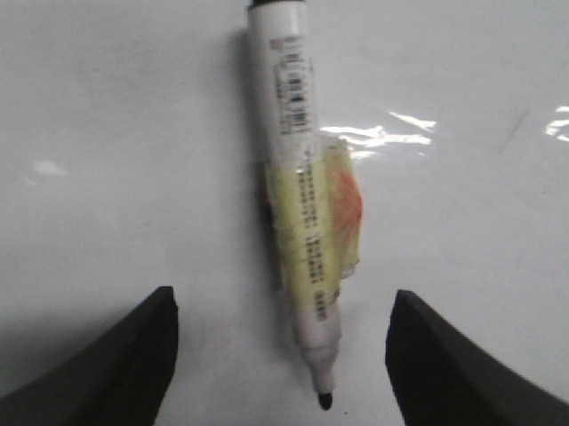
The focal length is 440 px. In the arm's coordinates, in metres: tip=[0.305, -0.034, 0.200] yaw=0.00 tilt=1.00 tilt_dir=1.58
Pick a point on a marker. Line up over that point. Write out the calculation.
Marker: pixel (311, 268)
Spot straight below the gripper: (279, 378)
Error right in the image ~ 0.008 m
Error up in the image ~ 0.017 m
Image right, in the arm's axes = (cos(yaw), sin(yaw)) = (cos(0.00), sin(0.00)) = (1.000, 0.000)
Image up, in the arm's axes = (-sin(yaw), cos(yaw)) = (0.000, 1.000)
Move = error right * image right + error up * image up = 0.008 * (1.000, 0.000) + 0.017 * (0.000, 1.000) = (0.008, 0.017) m
New position = tip + move = (0.305, -0.034) + (0.008, 0.017) = (0.313, -0.017) m
Distance to move = sqrt(0.008**2 + 0.017**2) = 0.019 m
Lined up already (within 0.02 m)? 0.019 < 0.02, so yes
